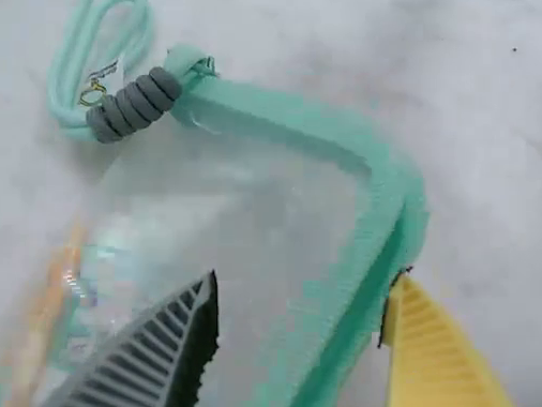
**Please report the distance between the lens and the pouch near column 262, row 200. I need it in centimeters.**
21 cm.

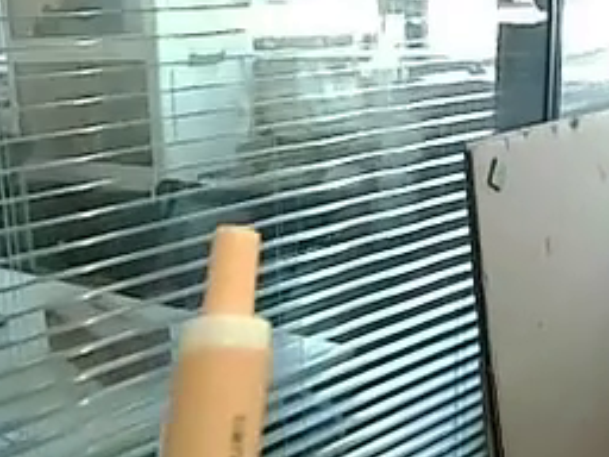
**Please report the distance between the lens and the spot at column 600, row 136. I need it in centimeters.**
126 cm.

